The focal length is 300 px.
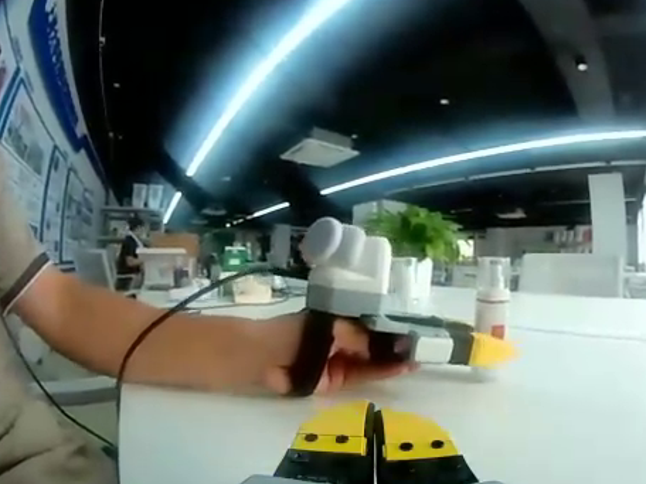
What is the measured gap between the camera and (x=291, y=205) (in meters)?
5.543

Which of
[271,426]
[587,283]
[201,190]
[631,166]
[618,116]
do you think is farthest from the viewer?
[201,190]

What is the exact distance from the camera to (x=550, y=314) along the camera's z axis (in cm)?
50.7

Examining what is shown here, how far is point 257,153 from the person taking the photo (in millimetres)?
4374

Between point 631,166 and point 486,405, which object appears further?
point 631,166

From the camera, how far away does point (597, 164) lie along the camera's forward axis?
117.32 inches

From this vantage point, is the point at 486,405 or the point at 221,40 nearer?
the point at 486,405

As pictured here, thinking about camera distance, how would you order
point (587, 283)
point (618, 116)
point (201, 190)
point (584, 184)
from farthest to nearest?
point (201, 190) → point (584, 184) → point (618, 116) → point (587, 283)

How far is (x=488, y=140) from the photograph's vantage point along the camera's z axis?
10.778 feet

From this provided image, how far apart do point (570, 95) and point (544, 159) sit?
1.635m

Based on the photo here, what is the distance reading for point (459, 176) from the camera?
444.8 centimetres

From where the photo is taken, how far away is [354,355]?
23.7cm

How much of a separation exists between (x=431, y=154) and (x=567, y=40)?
2.593m

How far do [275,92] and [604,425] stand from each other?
3444 mm

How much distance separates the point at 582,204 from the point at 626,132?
6.892 ft

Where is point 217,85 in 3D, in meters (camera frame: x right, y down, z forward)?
(-1.226, -1.691, 2.828)

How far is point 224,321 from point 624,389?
0.368 metres

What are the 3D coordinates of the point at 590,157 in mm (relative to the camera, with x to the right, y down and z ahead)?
(3797, -1375, 2979)

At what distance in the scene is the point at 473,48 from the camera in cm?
192.7

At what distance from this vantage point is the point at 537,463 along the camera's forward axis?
9.9cm

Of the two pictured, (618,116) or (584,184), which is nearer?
(618,116)

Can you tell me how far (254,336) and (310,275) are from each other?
70 mm

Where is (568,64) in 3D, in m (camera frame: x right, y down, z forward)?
(2.028, -1.680, 1.631)
